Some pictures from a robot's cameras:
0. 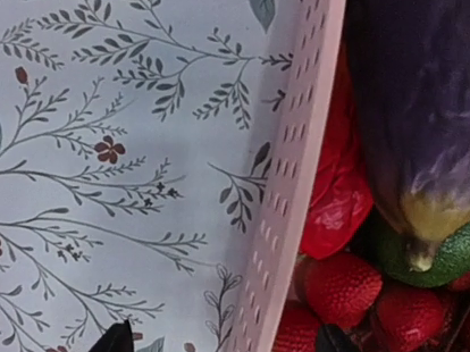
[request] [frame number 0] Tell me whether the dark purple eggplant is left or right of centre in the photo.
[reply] Right.
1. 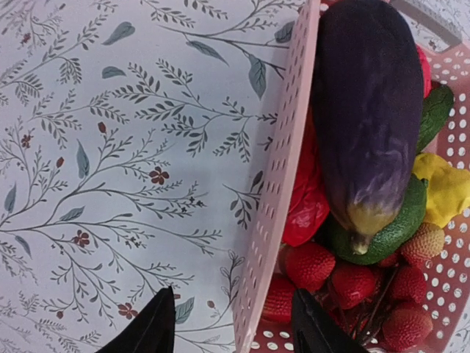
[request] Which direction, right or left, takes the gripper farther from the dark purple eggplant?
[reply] Left.
